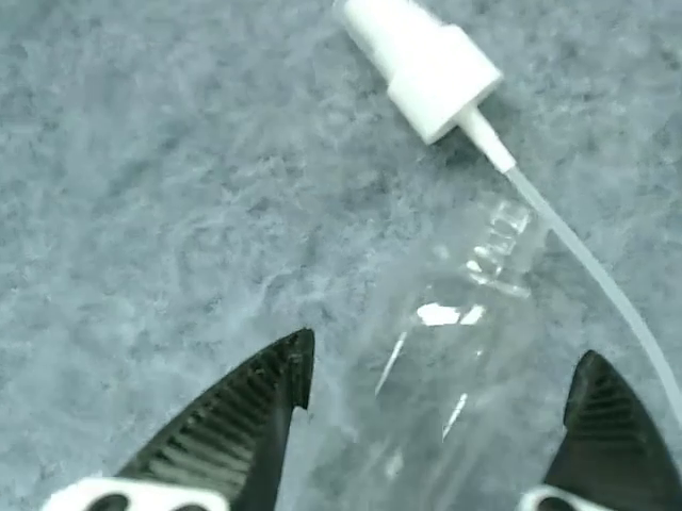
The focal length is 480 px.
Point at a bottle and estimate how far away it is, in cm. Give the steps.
Position in the image: (434, 372)
Opposite edges: (360, 339), (514, 391)
Size in pixels = sqrt((514 - 360)^2 + (391 - 339)^2) = 163 px
True size ≈ 4.7 cm
Distance from the camera = focal length * true size / size in pixels = 480 * 4.7 / 163 = 13.8 cm
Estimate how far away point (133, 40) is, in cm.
14.4
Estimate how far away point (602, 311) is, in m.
0.128
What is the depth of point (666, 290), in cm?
12.3
